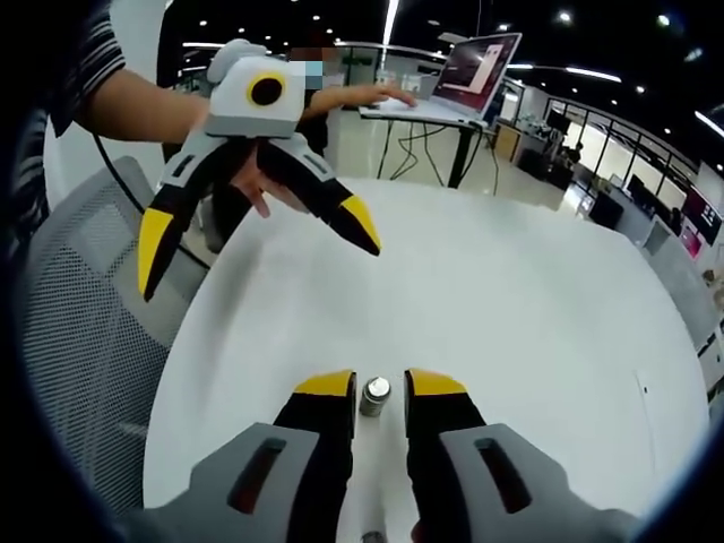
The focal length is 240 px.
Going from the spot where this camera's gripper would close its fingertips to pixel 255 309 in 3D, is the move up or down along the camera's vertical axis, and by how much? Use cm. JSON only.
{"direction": "up", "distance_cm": 2.3}

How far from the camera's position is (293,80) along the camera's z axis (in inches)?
4.95

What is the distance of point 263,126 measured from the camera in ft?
0.479

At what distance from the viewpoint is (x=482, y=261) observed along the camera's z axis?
0.979 feet

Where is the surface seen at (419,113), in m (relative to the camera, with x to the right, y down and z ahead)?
(0.091, -0.298, 0.386)

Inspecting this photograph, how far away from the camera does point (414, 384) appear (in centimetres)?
9.3

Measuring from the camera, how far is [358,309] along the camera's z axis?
224 mm

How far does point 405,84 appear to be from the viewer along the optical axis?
395.3cm

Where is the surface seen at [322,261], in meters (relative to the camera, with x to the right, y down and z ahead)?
(-0.055, -0.008, 0.268)

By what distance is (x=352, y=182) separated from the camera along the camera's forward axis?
0.439 metres

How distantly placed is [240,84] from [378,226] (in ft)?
0.833

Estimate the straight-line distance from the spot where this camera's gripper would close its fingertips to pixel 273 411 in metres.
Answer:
0.090

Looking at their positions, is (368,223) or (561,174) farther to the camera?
(561,174)

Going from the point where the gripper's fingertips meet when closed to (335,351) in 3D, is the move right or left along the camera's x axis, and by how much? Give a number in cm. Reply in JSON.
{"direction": "left", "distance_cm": 3.4}

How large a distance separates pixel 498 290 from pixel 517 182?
3.833m

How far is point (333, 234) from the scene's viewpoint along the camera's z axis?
30.8 cm

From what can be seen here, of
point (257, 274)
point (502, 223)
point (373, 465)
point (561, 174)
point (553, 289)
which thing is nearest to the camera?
point (373, 465)

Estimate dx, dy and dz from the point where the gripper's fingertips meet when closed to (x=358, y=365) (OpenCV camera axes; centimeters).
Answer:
(-1.5, 1.6, 5.6)

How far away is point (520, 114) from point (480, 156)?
1959mm

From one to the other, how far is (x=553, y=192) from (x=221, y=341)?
15.697 ft

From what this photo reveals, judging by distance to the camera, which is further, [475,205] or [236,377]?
[475,205]

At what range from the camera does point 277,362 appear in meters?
0.175

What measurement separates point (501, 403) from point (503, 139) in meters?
5.168

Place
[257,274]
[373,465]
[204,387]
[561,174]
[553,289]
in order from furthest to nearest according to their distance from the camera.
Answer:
[561,174]
[553,289]
[257,274]
[204,387]
[373,465]

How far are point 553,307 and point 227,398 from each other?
370mm

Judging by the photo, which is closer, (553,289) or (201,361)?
(201,361)

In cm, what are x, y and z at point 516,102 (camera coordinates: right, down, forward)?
(325.3, -375.0, 368.7)
